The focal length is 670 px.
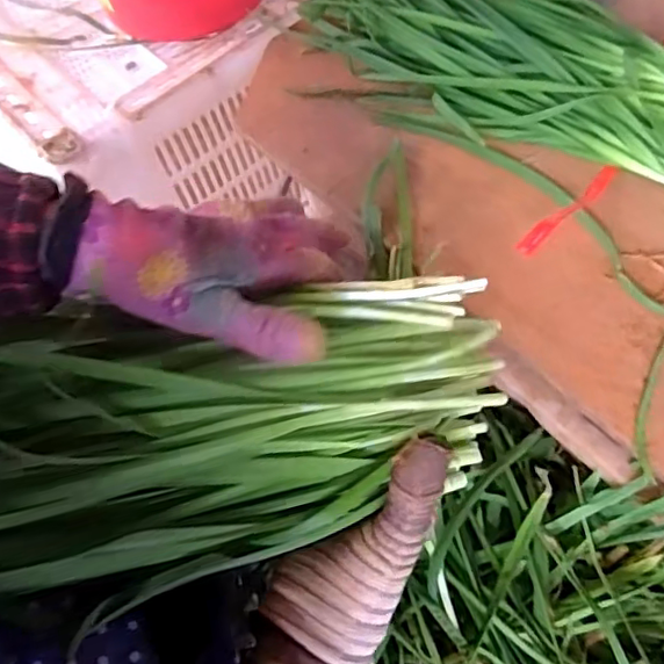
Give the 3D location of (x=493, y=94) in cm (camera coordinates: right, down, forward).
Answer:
(13.5, -19.6, 53.9)

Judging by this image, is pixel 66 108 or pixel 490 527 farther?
pixel 66 108

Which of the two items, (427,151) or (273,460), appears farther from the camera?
(427,151)

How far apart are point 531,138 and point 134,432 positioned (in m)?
0.391

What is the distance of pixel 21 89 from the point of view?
25.55 inches

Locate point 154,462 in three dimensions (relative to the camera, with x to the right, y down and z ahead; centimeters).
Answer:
(-7.6, 5.6, 30.2)

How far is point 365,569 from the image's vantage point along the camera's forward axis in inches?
12.72

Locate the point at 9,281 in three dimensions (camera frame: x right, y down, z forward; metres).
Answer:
(-0.140, -0.023, 0.305)

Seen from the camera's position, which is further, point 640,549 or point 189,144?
point 189,144

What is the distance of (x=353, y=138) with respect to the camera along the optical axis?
0.559m

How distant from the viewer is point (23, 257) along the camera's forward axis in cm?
30.0

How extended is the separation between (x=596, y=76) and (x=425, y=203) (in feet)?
0.557

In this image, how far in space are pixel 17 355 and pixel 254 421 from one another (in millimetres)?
107

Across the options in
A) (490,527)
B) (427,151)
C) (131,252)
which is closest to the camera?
(131,252)

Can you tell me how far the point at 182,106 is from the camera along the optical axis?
63.3cm

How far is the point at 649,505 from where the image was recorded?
42.0 cm

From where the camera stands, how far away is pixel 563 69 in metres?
0.525

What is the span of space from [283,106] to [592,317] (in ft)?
1.045

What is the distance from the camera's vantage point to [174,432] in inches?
12.33

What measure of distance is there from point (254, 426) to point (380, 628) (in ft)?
0.388

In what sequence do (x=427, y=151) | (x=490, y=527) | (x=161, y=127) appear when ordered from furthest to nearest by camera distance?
1. (x=161, y=127)
2. (x=427, y=151)
3. (x=490, y=527)

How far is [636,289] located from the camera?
1.533ft

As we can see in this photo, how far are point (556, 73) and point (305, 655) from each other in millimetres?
456
